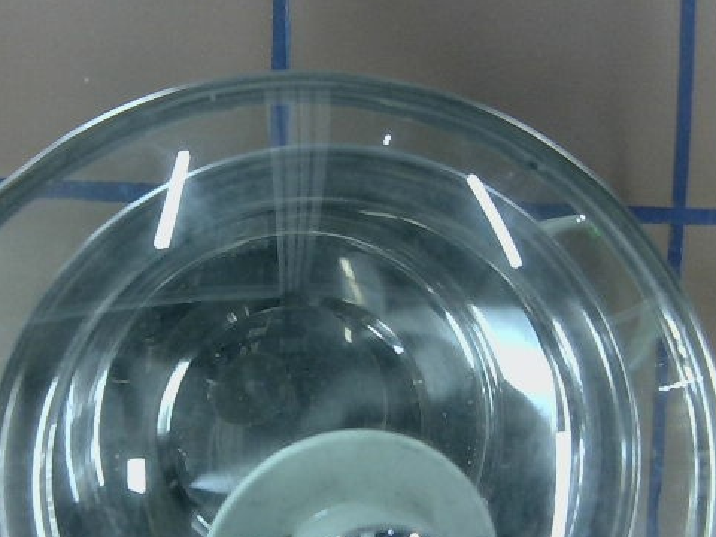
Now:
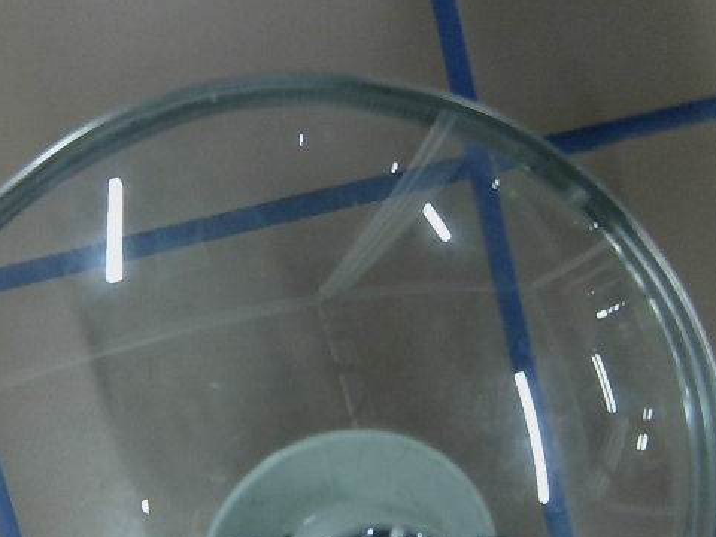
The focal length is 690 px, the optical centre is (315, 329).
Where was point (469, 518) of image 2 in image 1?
moved
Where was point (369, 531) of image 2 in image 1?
moved
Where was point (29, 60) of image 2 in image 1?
out of view
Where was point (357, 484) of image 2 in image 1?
moved
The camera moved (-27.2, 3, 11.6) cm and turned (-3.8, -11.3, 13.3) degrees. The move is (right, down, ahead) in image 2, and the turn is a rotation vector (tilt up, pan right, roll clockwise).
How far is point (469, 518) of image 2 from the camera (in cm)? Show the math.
In image 1: it moved, so can't triangulate
Depth ≈ 17.0 cm
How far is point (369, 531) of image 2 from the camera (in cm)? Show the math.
In image 1: it moved, so can't triangulate
Depth ≈ 14.3 cm
